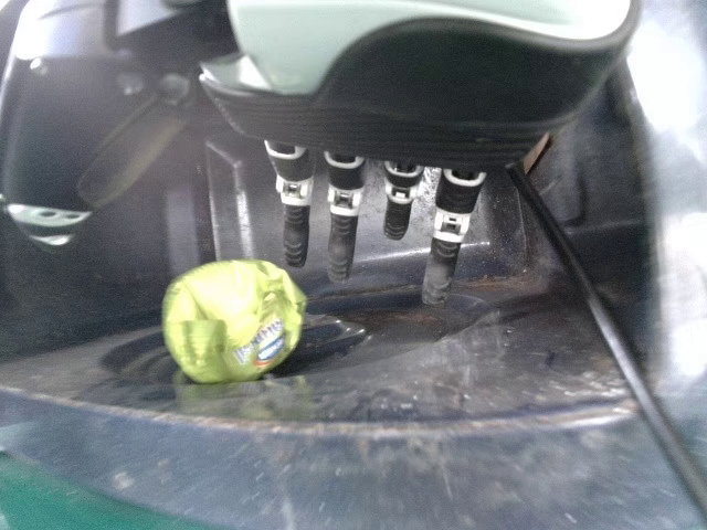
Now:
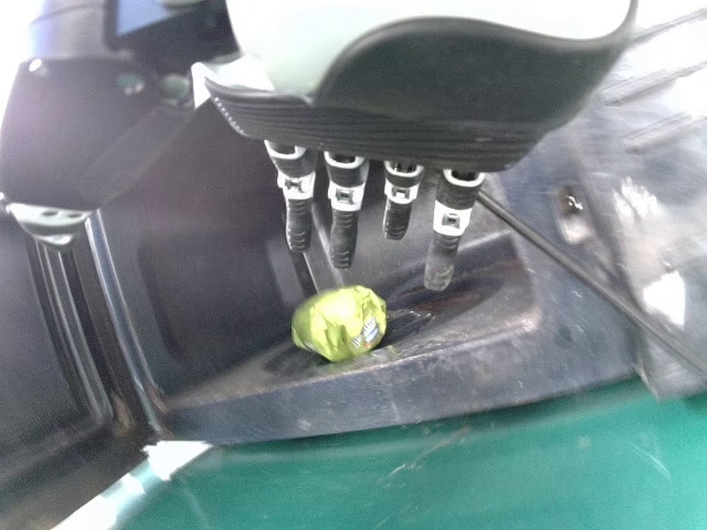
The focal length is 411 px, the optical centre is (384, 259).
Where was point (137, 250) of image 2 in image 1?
out of view
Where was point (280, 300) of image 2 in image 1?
[167, 267]
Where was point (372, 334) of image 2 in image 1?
[273, 346]
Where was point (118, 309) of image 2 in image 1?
out of view
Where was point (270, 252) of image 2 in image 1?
[169, 204]
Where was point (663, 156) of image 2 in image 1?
out of view
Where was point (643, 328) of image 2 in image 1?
out of view
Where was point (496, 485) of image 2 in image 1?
out of view
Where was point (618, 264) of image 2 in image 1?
out of view
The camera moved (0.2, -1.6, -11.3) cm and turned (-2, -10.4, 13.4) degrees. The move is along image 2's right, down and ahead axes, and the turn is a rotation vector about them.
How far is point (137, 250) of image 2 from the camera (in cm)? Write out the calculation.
In image 1: out of view, so can't triangulate
Depth ≈ 32.2 cm
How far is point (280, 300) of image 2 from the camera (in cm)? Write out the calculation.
In image 1: (167, 267)
Lens distortion: too large to triangulate
Depth ≈ 48.7 cm
